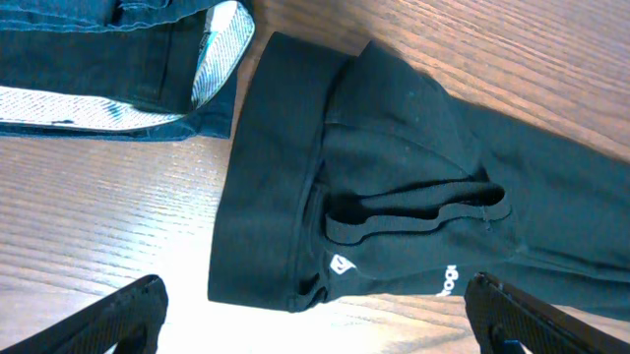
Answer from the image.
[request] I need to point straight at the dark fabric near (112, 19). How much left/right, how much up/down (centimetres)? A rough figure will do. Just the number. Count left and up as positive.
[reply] (+11, +7)
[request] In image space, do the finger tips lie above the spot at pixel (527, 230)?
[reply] no
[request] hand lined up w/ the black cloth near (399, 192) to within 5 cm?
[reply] no
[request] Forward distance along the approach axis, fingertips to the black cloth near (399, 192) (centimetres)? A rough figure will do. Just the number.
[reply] 17
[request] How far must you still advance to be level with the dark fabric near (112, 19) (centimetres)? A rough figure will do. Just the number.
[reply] 12
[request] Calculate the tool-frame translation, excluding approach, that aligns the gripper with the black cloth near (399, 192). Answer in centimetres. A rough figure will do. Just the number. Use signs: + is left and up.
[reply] (-7, -6)
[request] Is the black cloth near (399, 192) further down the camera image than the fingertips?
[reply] no
